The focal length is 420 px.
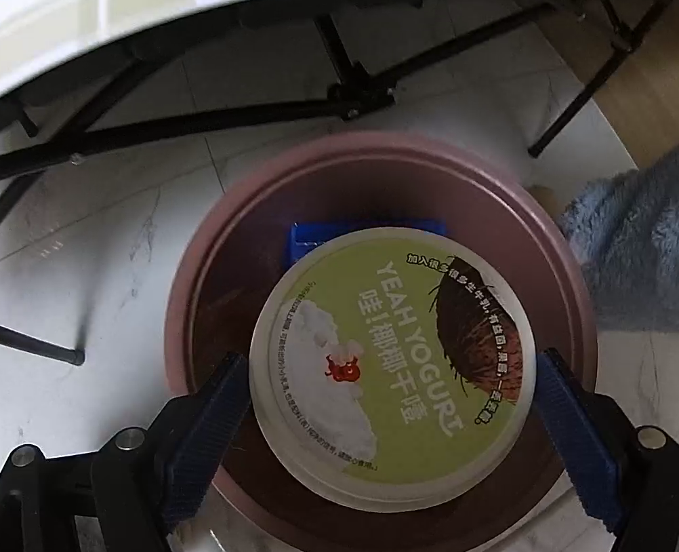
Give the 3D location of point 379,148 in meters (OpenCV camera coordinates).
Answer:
(0.025, -0.081, 0.257)

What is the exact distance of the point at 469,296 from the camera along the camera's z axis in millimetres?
116

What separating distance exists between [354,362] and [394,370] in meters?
0.011

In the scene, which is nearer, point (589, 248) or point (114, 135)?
point (114, 135)

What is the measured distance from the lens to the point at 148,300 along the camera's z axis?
53.4cm

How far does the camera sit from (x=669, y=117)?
0.580 meters

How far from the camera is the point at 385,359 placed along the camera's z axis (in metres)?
0.108

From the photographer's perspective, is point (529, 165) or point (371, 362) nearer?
point (371, 362)

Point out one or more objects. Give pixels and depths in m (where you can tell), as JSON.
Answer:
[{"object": "round yogurt tub", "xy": [392, 367], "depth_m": 0.107}, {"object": "pink trash bin", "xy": [331, 188], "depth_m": 0.281}, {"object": "white floor", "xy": [19, 265]}]

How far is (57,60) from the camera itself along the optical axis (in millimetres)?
70

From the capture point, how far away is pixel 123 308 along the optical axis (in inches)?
20.76

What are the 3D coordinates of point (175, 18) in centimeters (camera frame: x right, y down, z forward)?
(-4.0, -5.7, 7.7)

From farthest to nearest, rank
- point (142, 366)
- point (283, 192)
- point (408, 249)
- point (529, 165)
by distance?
point (529, 165) → point (142, 366) → point (283, 192) → point (408, 249)

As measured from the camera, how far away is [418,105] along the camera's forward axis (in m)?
0.668

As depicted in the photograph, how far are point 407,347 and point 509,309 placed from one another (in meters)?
0.033

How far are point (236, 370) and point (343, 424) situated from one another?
3.2 centimetres

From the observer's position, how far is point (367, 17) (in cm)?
68.6

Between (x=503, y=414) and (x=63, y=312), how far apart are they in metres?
0.611
